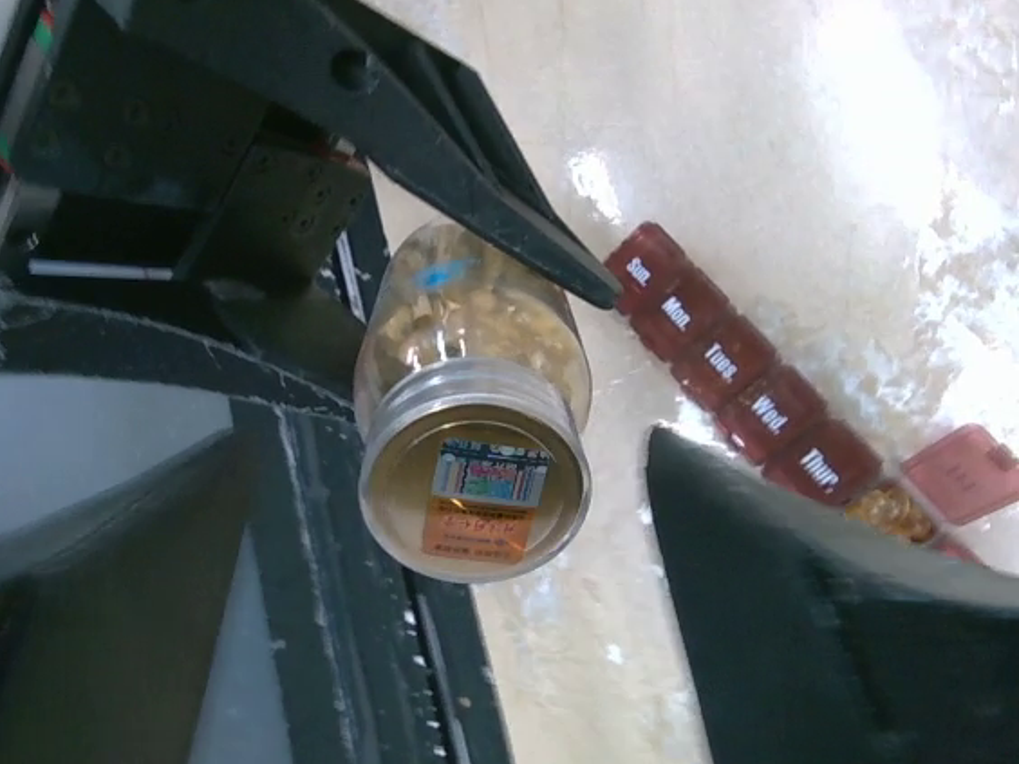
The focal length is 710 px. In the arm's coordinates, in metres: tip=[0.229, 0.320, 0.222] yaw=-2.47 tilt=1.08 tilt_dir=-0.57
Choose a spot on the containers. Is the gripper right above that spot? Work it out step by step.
Containers: at (727, 365)
Where the gripper would land: (448, 443)
Offset right in the image ≈ 0.022 m
Offset up in the image ≈ 0.031 m
Image right, in the arm's axes = (cos(yaw), sin(yaw)) = (cos(-2.47), sin(-2.47)) = (-0.783, -0.622)
Image up, in the arm's axes = (-sin(yaw), cos(yaw)) = (0.622, -0.783)
Move = offset right · image right + offset up · image up = 0.022 · (-0.783, -0.622) + 0.031 · (0.622, -0.783) = (0.002, -0.038) m
Target = tip + move = (0.229, 0.320) + (0.002, -0.038) = (0.231, 0.282) m
Length of the move = √(0.002² + (-0.038)²) = 0.038 m
Lined up (within 0.02 m)? 0.038 ≥ 0.02, so no
